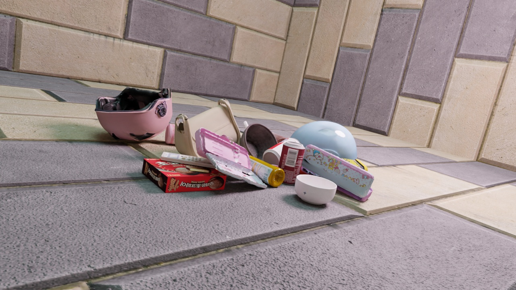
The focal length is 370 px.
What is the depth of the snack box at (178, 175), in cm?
88.3
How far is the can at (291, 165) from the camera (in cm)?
105.1
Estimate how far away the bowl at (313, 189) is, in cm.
93.3
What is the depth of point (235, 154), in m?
0.901
